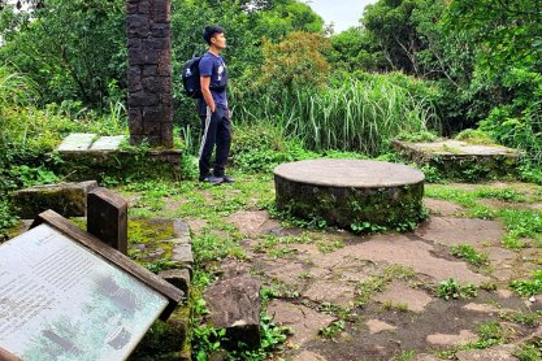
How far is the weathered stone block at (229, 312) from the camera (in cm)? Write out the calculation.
Edges: (233, 276), (233, 348)
Physical size: about 37.4 cm
Size in pixels = 348 - 276 = 72 px
Focal length: about 530 px
Distance = focal length * physical size / size in pixels = 530 * 37.4 / 72 = 275.3 cm
